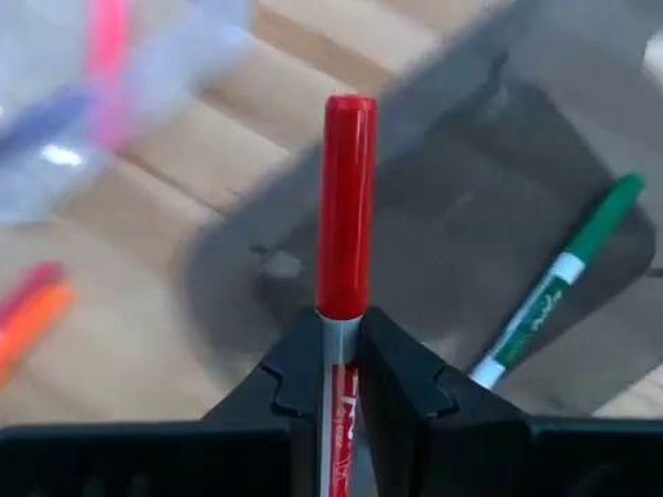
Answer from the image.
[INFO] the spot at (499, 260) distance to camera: 0.225 m
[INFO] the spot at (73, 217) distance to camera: 0.229 m
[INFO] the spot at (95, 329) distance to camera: 0.227 m
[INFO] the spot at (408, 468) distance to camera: 0.066 m
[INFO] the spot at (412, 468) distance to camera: 0.064 m
